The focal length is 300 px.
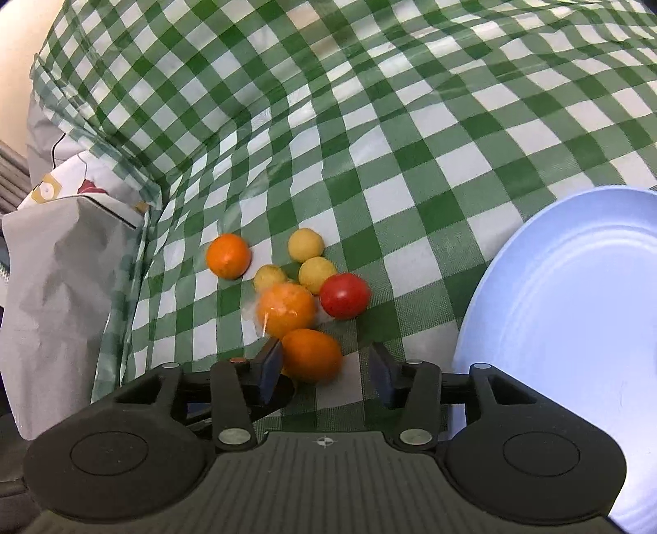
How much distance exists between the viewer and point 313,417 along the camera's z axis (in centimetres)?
17.8

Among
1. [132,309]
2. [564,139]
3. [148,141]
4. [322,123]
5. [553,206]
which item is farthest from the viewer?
[148,141]

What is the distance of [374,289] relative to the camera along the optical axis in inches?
7.89

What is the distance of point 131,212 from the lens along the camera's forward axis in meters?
0.406

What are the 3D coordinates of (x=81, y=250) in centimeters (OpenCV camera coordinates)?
(-32.5, -3.1, 31.4)

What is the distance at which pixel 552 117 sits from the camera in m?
0.164

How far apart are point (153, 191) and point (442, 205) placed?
0.420 metres

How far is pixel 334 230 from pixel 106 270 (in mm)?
328

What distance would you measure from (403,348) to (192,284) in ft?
0.720

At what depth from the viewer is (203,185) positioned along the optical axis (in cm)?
38.3

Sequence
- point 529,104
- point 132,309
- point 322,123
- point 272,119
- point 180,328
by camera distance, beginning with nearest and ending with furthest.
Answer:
point 529,104, point 180,328, point 322,123, point 132,309, point 272,119

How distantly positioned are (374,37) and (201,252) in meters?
0.351

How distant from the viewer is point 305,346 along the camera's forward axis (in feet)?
0.524

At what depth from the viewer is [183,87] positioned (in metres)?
0.349

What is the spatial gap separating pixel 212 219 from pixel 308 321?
0.197m

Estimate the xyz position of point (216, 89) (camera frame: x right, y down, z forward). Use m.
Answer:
(-0.154, -0.262, 0.361)

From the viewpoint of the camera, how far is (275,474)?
4.6 cm

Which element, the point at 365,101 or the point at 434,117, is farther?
the point at 365,101

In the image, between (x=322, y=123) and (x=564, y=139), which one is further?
(x=322, y=123)

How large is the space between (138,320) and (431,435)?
1.168 feet

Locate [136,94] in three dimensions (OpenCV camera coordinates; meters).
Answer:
(-0.284, -0.270, 0.339)

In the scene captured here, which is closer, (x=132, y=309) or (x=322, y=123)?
(x=322, y=123)

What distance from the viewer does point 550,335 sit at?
0.405 ft
